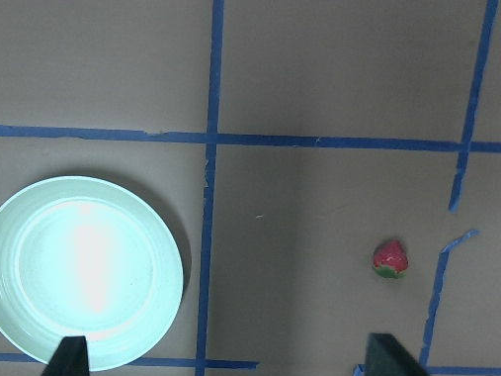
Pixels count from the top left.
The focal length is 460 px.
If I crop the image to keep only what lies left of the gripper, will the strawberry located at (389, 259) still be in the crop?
no
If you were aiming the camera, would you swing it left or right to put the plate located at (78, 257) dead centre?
left
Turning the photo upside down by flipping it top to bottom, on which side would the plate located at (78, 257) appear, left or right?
left
